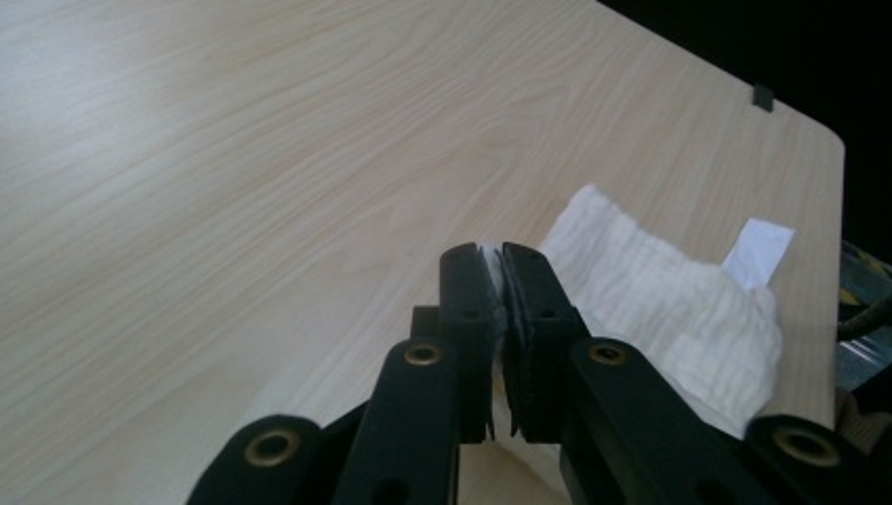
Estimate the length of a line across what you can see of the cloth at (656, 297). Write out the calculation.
Real size ≈ 14.6 cm
Opposite edges: (556, 225), (772, 381)
Size in the image = √((772 - 556)² + (381 - 225)²) = 266 px
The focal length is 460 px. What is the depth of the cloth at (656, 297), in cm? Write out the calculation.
Depth = focal length · real size / size in the image = 460 · 14.6 / 266 = 25.2 cm
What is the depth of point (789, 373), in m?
0.26
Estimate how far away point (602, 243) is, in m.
0.27
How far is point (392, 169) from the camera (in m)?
0.27
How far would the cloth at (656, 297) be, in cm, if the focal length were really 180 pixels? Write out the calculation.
Depth = focal length · real size / size in the image = 180 · 14.6 / 266 = 9.9 cm
